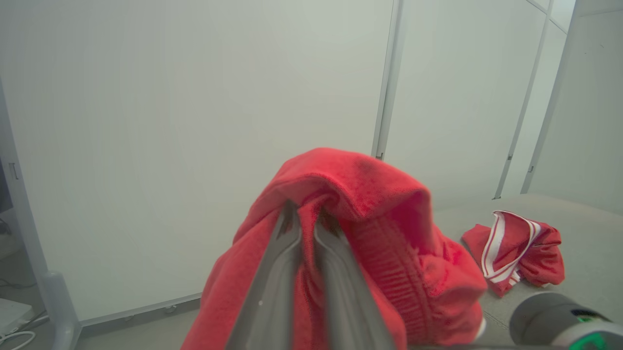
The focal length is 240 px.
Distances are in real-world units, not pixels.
**For the log: distance between pixel (126, 71) and pixel (356, 186)?**
62.7 cm.

**depth of pixel (488, 240)**
45.5 cm.

**How far do you reckon pixel (488, 240) is from pixel (409, 153)?**
60.5 cm.

**How far does pixel (303, 87) lie from the point of view of this shot?**
69.4 cm.

**Is the camera more than 20 cm away from pixel (126, 71)?**
Yep.

**I wonder if pixel (114, 107) is further away from the camera than pixel (409, 153).**
Nope.

